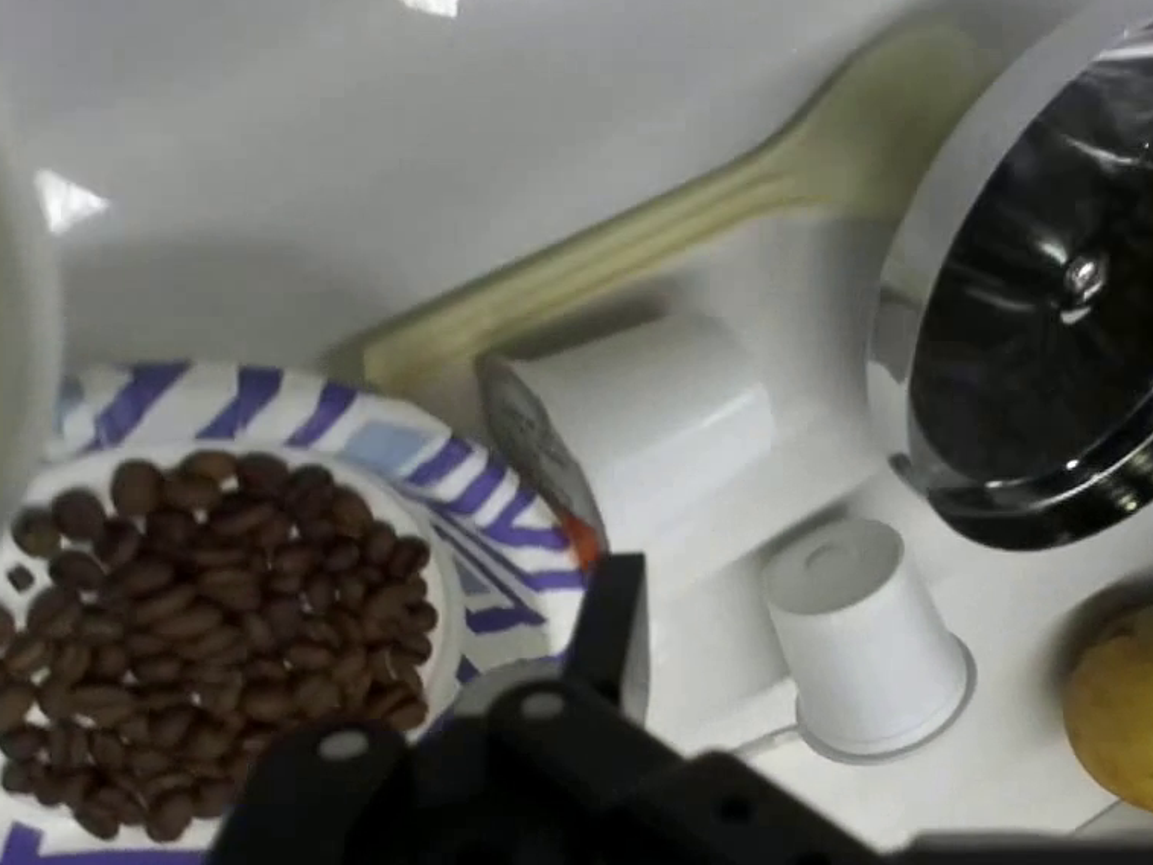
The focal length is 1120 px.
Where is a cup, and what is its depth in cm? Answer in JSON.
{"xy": [879, 666], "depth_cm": 27.5}
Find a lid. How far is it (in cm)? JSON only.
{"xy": [1117, 235], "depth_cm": 26.4}
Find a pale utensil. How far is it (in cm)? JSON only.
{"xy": [838, 163], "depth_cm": 23.8}
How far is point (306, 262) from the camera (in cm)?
20.2
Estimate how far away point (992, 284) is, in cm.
25.7
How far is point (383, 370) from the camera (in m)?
0.212
